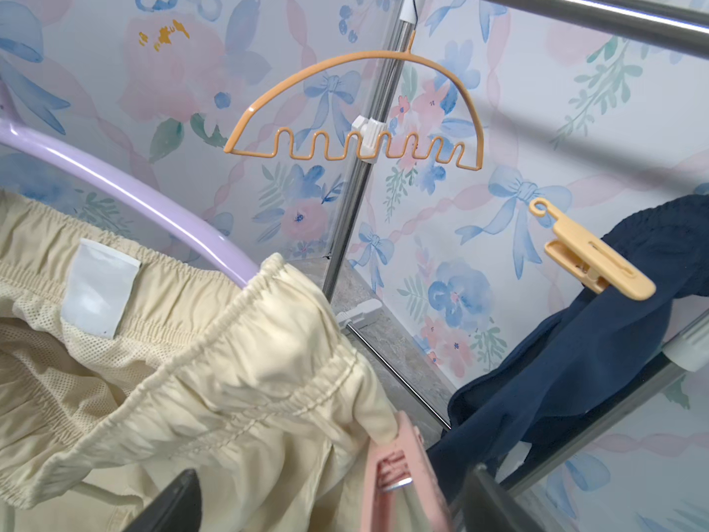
(1) Tell me the distance from the camera to the cream shorts at 194,372. Measure in millimeters.
Solution: 115
(2) Give the up/down error between the gripper's forward axis and the cream shorts at 194,372, measured in the wrist camera view. Measure in millimeters.
Solution: 15 up
(3) How far is the pink clothespin at 400,484 from me, looking through this camera? Measure in millimeters.
Solution: 108
(4) With respect to the gripper, is the cream shorts at 194,372 located on the left or on the right?
Solution: left
